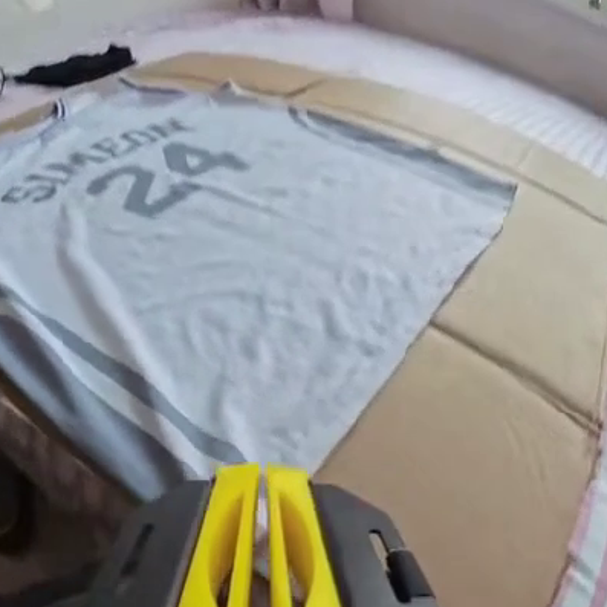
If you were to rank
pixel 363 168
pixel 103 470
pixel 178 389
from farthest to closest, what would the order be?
pixel 363 168 → pixel 178 389 → pixel 103 470

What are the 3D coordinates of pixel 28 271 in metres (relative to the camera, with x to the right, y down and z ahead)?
(-0.331, -0.063, 0.479)

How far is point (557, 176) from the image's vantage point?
2.928 feet

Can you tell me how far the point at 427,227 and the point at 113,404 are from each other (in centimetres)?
46.1

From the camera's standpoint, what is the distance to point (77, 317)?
422mm

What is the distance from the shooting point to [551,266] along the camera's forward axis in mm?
586

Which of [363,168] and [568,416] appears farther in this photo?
[363,168]

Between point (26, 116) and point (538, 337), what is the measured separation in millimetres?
1167

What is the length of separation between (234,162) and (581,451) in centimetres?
61.5

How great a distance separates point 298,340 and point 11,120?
40.89 inches

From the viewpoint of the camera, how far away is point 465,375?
406 mm

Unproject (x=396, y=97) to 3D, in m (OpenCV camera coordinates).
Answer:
(0.242, -0.551, 1.109)

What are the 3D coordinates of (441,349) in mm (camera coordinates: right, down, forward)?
(138, 40, 427)

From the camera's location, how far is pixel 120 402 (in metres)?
0.343

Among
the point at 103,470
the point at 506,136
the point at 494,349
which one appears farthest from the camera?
the point at 506,136

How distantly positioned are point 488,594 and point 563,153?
1236mm

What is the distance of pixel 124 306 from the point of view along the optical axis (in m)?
0.434

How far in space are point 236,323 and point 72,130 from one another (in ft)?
2.293

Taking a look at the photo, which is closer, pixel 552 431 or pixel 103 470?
pixel 103 470

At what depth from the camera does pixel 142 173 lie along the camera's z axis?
0.662 metres

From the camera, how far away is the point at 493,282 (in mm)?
528

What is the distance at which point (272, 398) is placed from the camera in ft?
1.177
